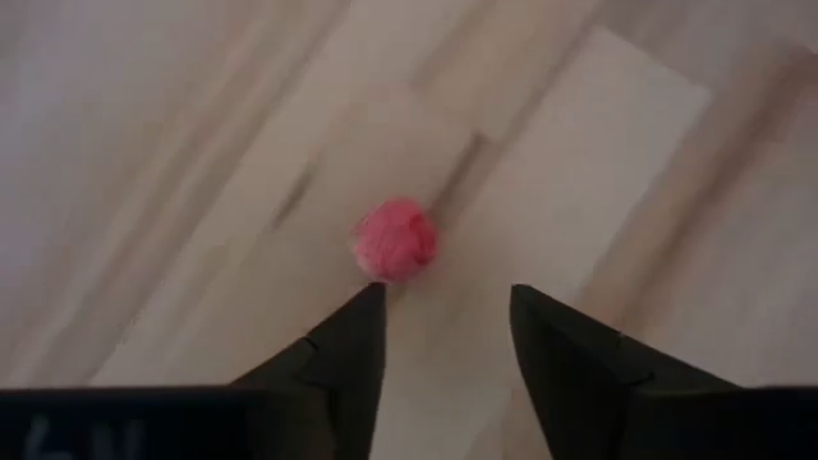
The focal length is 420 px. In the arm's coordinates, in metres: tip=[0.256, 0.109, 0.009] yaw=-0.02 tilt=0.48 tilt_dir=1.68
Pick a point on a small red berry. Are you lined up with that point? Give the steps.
Small red berry: at (394, 239)
Going straight down, the gripper lands at: (448, 303)
Offset right in the picture ~ -0.016 m
Offset up in the picture ~ 0.020 m
Picture right, in the arm's axes = (cos(yaw), sin(yaw)) = (cos(-0.02), sin(-0.02)) = (1.000, -0.020)
Picture up, in the arm's axes = (-sin(yaw), cos(yaw)) = (0.020, 1.000)
Move = offset right * picture right + offset up * picture up = -0.016 * (1.000, -0.020) + 0.020 * (0.020, 1.000) = (-0.016, 0.020) m
New position = tip + move = (0.256, 0.109) + (-0.016, 0.020) = (0.240, 0.129) m
Distance to move = sqrt((-0.016)**2 + 0.020**2) = 0.026 m
Lined up (within 0.02 m)? 0.026 >= 0.02, so no
